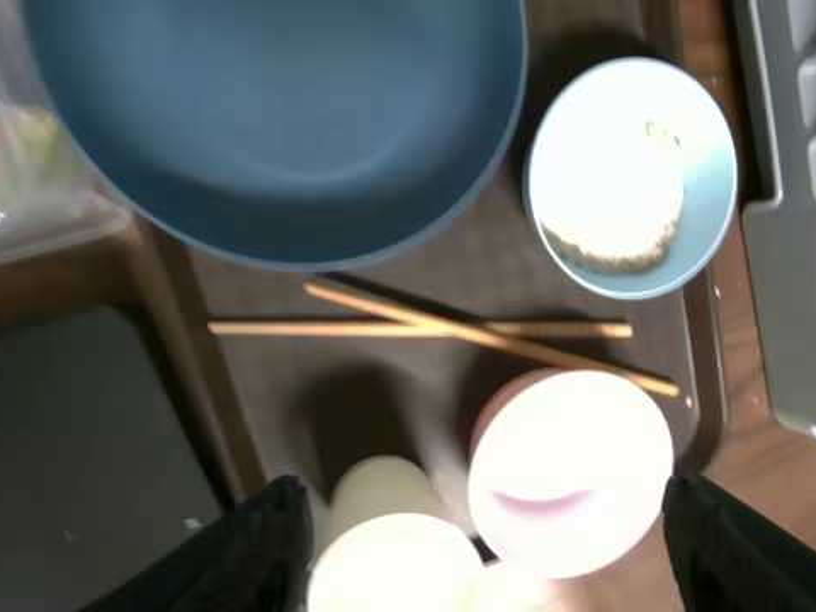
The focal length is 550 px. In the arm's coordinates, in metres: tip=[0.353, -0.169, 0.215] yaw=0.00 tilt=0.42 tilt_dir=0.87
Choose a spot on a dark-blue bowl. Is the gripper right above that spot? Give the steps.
Dark-blue bowl: at (296, 124)
Spot straight below the gripper: (371, 313)
Error right in the picture ≈ -0.036 m
Error up in the picture ≈ 0.098 m
Picture right, in the arm's axes = (cos(yaw), sin(yaw)) = (cos(0.00), sin(0.00)) = (1.000, 0.000)
Picture up, in the arm's axes = (-sin(yaw), cos(yaw)) = (0.000, 1.000)
Move = error right · picture right + error up · picture up = -0.036 · (1.000, 0.000) + 0.098 · (0.000, 1.000) = (-0.036, 0.098) m
Target = tip + move = (0.353, -0.169) + (-0.036, 0.098) = (0.317, -0.071) m
Length of the move = √((-0.036)² + 0.098²) = 0.104 m
Lined up (within 0.02 m)? 0.104 ≥ 0.02, so no
